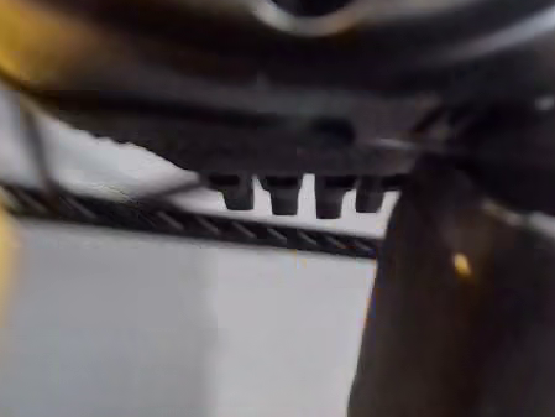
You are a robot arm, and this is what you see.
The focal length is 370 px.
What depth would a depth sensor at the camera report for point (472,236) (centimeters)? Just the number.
4.4
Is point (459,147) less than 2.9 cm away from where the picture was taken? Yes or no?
No
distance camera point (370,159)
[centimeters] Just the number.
6.3
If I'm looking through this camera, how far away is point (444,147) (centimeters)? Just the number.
5.3
